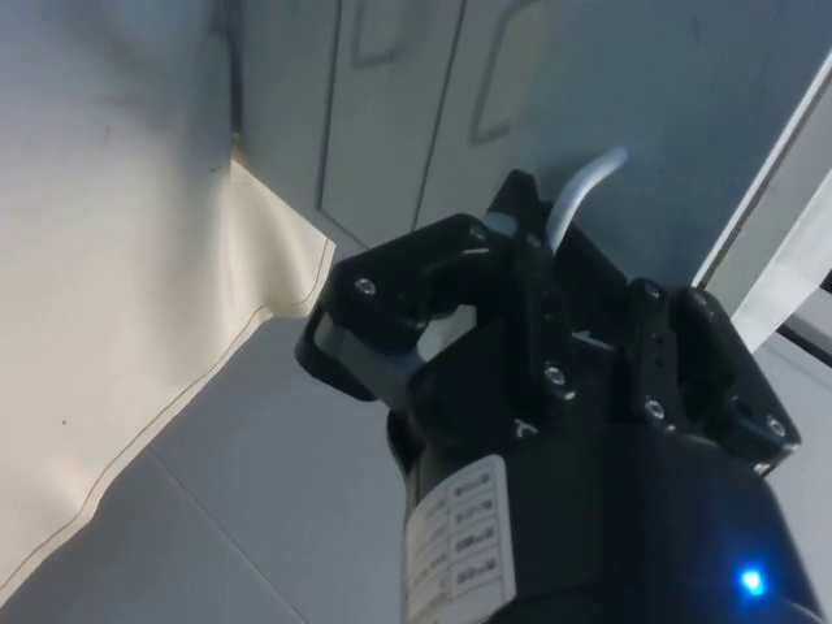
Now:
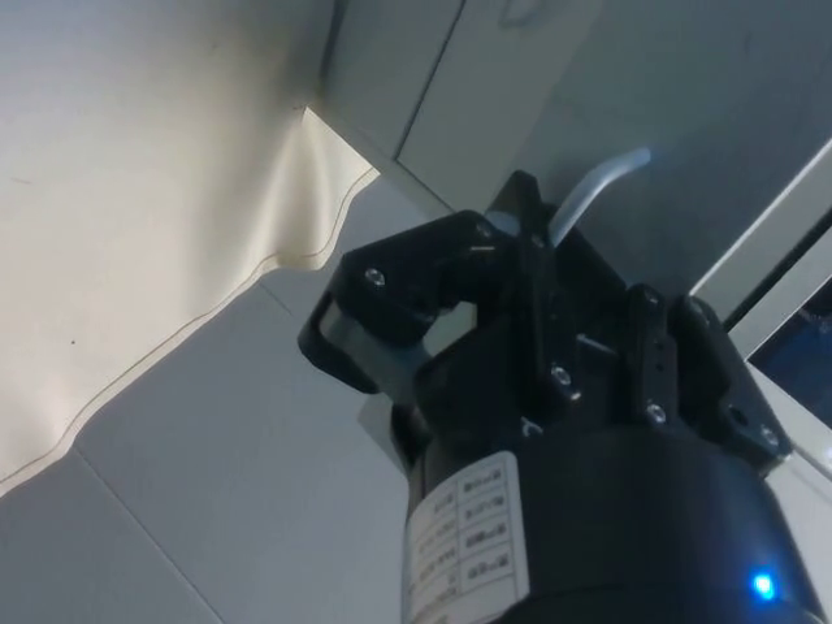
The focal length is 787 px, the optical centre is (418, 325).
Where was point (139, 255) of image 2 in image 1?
[102, 335]
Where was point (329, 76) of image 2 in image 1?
[246, 132]
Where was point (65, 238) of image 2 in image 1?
[10, 337]
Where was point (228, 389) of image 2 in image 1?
[315, 409]
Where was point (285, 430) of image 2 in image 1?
[372, 445]
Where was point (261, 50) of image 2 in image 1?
[157, 125]
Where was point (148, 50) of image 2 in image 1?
[26, 155]
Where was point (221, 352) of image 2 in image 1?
[306, 374]
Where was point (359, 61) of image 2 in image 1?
[264, 115]
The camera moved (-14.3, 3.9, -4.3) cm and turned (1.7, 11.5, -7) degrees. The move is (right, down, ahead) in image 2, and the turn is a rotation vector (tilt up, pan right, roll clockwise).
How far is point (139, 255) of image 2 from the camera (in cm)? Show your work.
In image 1: (102, 335)
Lens distortion: small
Without the rotation = (102, 335) rotated by (-1.7, -11.5, 7) degrees = (-100, 308)
Parallax in x = -100 - 139 = -239 px
Pixels from centre = -100 - 418 = -518 px
Depth = (focal length × move right - pixels from centre × move ahead) / parallax = (787 × (-14.3) - (-518) × (-4.3)) / (-239) = (-11254.1 - 2227.4) / (-239) = -13481.5 / (-239) = 56.4 cm
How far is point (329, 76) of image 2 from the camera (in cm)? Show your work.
In image 1: (246, 132)
Lens distortion: small
Without the rotation = (246, 132) rotated by (-1.7, -11.5, 7) degrees = (99, 114)
Parallax in x = 99 - 329 = -230 px
Pixels from centre = 99 - 418 = -319 px
Depth = (focal length × move right - pixels from centre × move ahead) / parallax = (787 × (-14.3) - (-319) × (-4.3)) / (-230) = (-11254.1 - 1371.7) / (-230) = -12625.8 / (-230) = 54.9 cm
